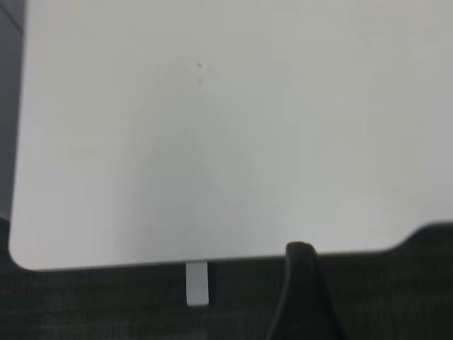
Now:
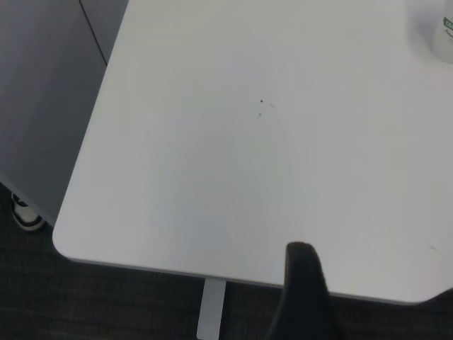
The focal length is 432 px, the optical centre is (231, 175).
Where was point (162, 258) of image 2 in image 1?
[131, 253]
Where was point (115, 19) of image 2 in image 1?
out of view
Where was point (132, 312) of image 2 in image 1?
[119, 293]
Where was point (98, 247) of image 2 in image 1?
[62, 254]
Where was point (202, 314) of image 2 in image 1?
[189, 281]
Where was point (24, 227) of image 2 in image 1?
out of view
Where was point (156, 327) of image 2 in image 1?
[146, 302]
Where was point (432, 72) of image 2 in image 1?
out of view
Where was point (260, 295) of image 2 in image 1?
hidden
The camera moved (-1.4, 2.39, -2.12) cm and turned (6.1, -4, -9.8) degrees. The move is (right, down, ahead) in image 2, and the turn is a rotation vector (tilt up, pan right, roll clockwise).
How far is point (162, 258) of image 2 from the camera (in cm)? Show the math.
Match in image 1: (131, 253)
Lens distortion: small
Without the rotation = (131, 253) rotated by (-6.1, 4, 9.8) degrees = (144, 284)
Parallax in y = 284 - 258 = 26 px
Pixels from centre = 284 - 175 = 109 px
Depth = (focal length * move down - pixels from centre * move ahead) / parallax = (432 * 2.39 - 109 * (-2.12)) / 26 = (1032.48 - (-231.08)) / 26 = 1263.56 / 26 = 48.6 cm
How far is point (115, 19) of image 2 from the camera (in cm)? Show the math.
Match in image 1: out of view, so can't triangulate
Depth ~ 118.3 cm
